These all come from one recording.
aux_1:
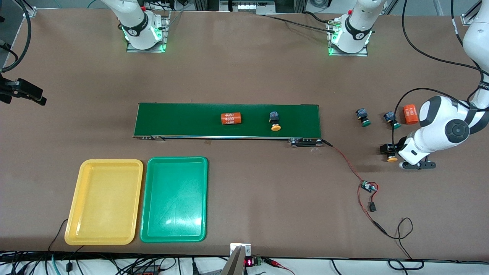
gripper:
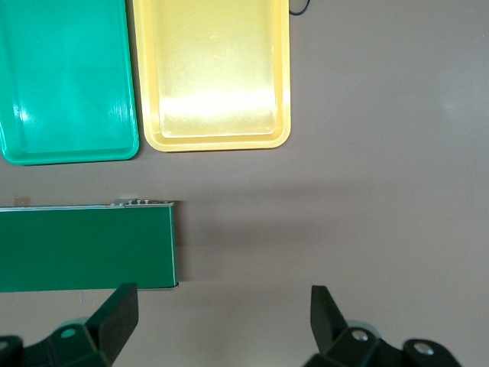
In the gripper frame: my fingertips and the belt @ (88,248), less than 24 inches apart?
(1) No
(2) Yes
2
